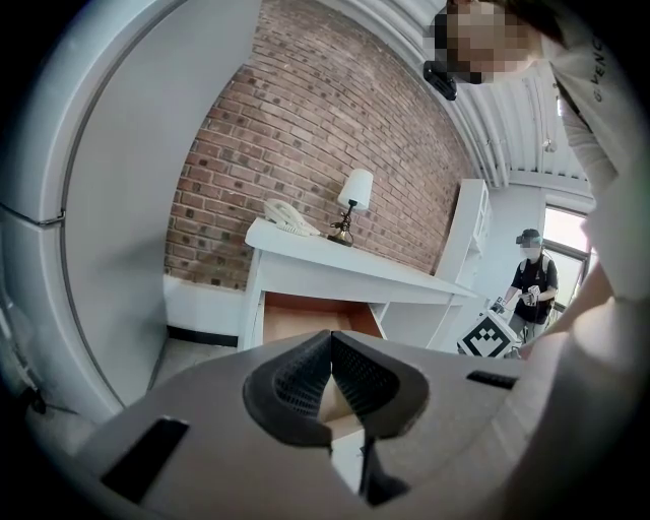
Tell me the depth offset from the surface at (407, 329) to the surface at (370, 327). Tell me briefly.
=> Around -39 centimetres, I think.
